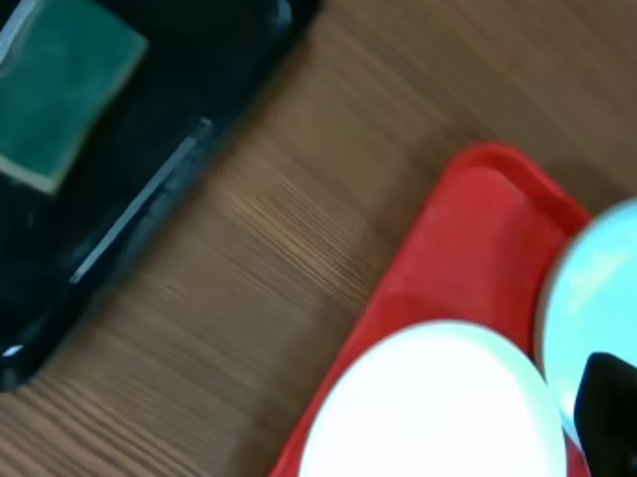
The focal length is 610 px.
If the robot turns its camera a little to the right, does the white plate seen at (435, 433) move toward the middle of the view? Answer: Yes
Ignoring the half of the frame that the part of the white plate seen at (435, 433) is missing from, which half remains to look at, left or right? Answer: Right
